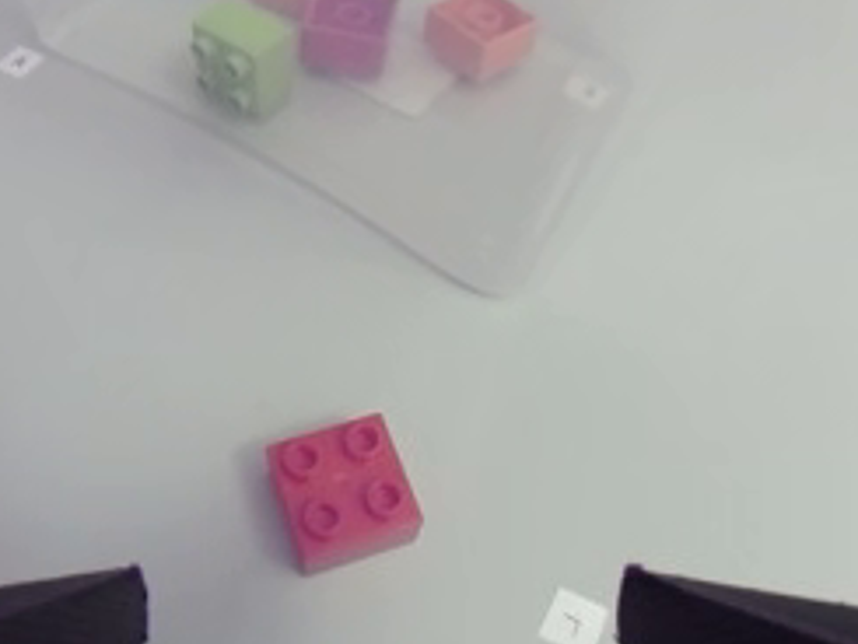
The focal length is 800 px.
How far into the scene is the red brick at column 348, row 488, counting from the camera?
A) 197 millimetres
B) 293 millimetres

A

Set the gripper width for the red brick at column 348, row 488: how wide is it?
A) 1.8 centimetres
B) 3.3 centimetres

B

